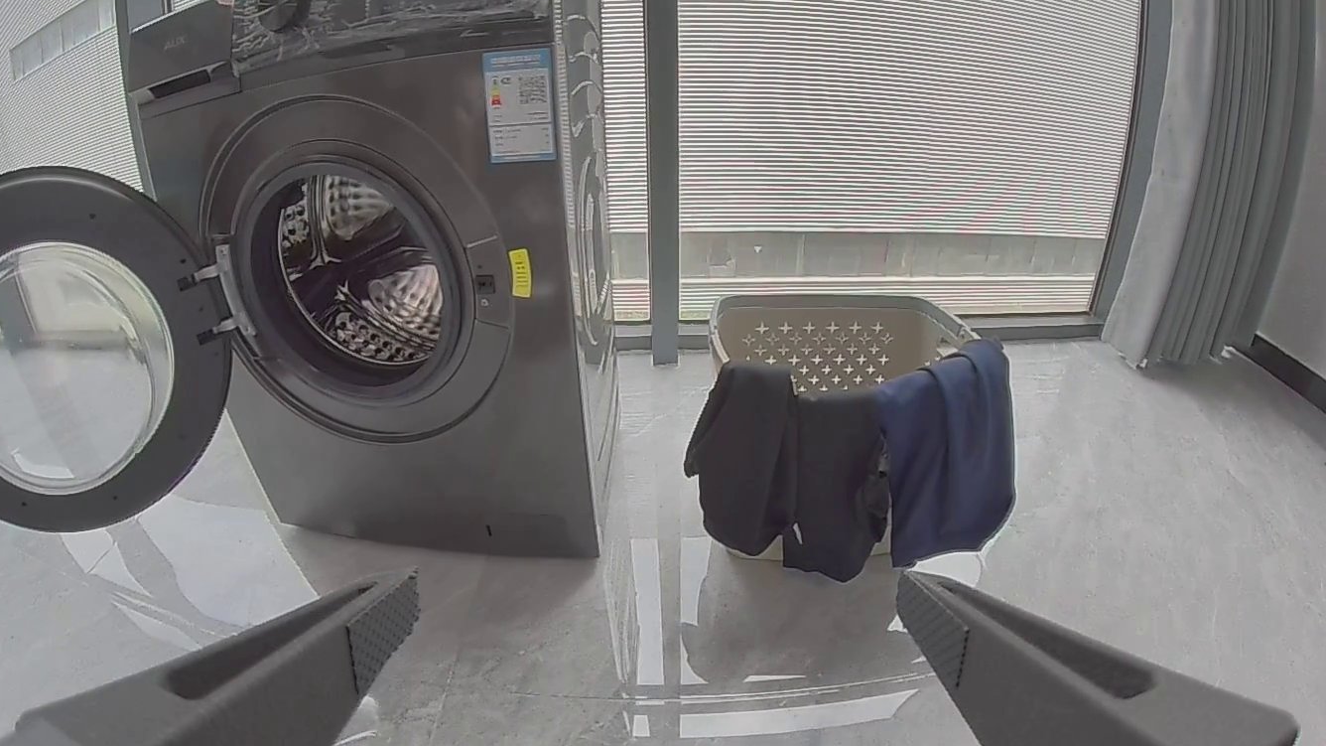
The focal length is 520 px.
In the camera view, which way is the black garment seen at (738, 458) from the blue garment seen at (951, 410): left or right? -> Left
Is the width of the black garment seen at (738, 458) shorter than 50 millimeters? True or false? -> False
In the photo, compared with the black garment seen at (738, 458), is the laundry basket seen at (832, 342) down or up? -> Up
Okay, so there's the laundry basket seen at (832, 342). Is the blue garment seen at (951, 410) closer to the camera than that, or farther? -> Closer
